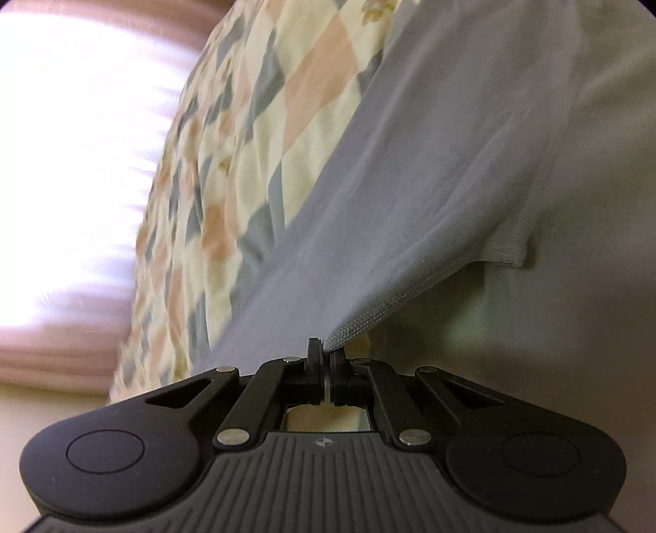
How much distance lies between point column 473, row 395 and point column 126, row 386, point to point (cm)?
123.6
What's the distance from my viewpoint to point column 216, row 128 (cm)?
56.6
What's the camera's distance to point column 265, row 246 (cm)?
37.1
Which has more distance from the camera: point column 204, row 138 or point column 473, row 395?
point column 204, row 138
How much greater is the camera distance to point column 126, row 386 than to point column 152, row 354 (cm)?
19.0
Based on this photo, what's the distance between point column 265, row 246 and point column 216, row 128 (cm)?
37.4
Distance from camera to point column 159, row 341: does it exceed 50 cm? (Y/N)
Y
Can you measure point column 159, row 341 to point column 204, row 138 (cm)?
52.4
